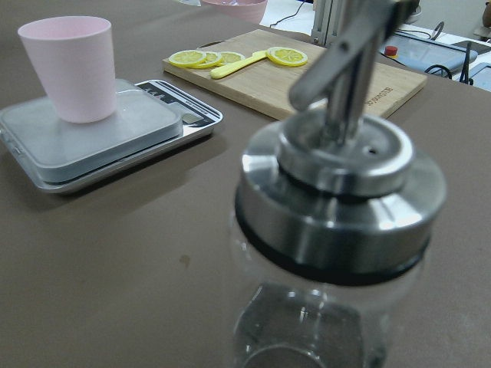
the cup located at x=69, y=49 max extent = 102mm
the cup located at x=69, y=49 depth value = 291mm
